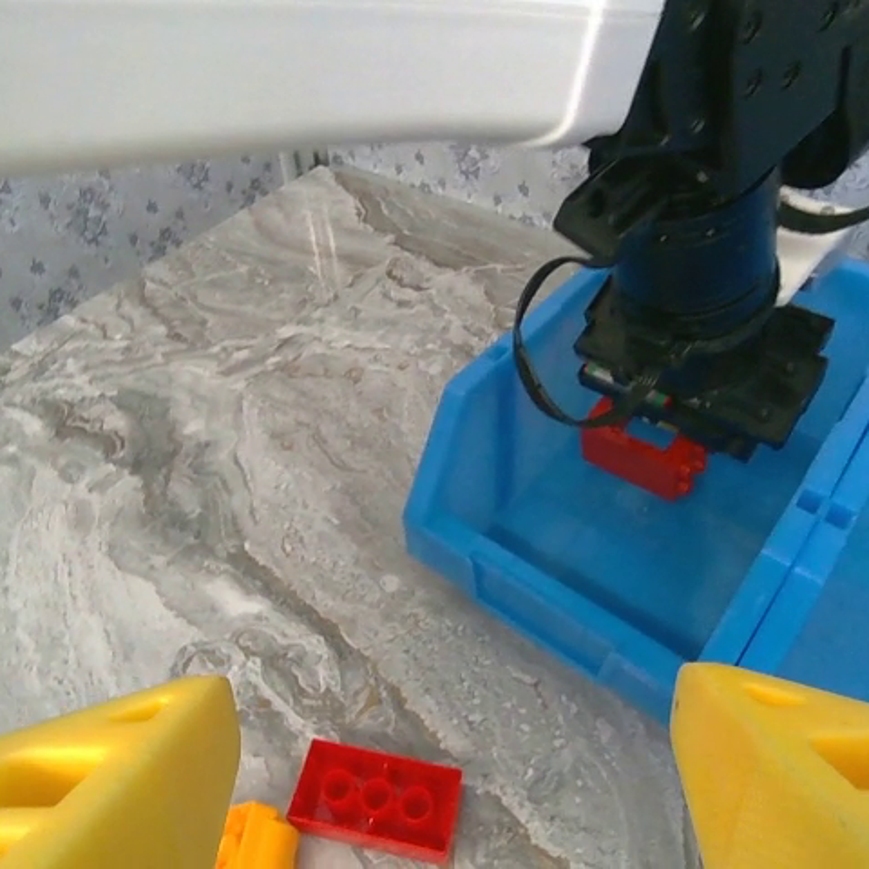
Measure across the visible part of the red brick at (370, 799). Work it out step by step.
Real size ≈ 6.4 cm
Edge pixels: (297, 783), (455, 818)
Apparent size = √((455 - 297)² + (818 - 783)²) = 162 px
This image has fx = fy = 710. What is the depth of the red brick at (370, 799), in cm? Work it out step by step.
Depth = focal length · real size / apparent size = 710 · 6.4 / 162 = 28.0 cm
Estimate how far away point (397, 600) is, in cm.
36.1
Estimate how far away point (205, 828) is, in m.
0.083
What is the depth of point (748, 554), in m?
0.368
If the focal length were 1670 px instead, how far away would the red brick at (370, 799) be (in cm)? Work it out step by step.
Depth = focal length · real size / apparent size = 1670 · 6.4 / 162 = 66.0 cm
